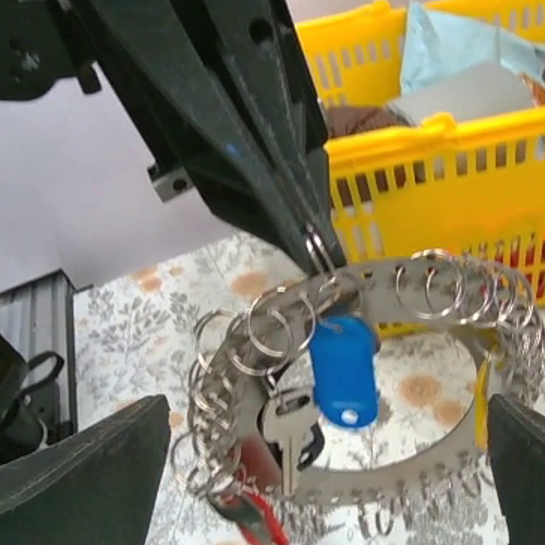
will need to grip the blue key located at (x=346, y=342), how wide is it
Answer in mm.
21 mm

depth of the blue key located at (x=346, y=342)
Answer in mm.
199 mm

